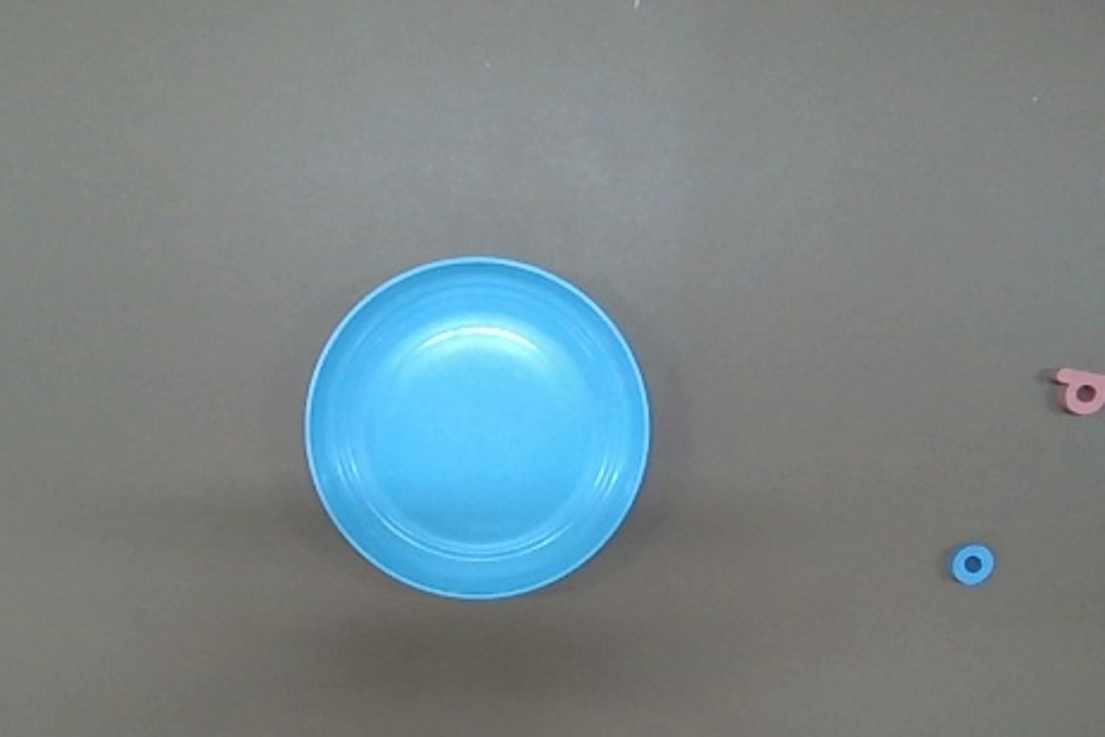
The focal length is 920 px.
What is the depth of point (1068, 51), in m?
0.512
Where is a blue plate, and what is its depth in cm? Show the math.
Position in the image: (478, 429)
Edges: (305, 427), (649, 427)
Apparent size = 649 - 305 = 344 px
True size ~ 19.8 cm
Distance = focal length * true size / apparent size = 920 * 19.8 / 344 = 53.0 cm
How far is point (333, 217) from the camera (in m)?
0.532
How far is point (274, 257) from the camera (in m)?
0.536
